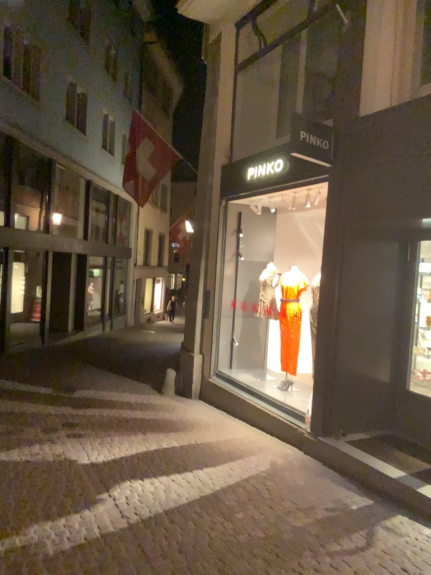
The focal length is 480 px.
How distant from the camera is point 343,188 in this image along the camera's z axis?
4.96 meters

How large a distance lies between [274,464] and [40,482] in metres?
2.19

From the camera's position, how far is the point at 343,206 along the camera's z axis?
4969 millimetres

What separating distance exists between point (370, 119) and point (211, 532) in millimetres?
3912

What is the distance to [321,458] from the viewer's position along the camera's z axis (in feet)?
16.2

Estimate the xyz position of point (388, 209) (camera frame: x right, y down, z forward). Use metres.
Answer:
(1.62, -0.67, 4.47)

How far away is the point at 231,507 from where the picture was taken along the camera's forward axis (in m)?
3.85

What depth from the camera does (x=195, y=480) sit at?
4363 mm

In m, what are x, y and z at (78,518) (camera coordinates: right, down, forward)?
(-1.03, 1.79, 3.61)

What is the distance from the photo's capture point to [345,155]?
16.2 feet

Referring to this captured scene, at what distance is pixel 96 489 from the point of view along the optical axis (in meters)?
4.13

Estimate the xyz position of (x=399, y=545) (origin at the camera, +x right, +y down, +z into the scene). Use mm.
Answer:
(1273, 1820, 3301)

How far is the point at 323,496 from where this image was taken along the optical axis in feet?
13.4

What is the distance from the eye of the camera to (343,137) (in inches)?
196
